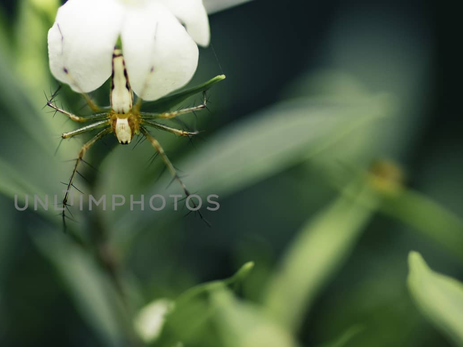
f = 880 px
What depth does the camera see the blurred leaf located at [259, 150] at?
124mm
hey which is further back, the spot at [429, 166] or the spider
the spot at [429, 166]
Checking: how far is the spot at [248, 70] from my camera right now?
171mm
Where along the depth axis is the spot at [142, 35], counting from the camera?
89mm
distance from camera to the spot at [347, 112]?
121mm
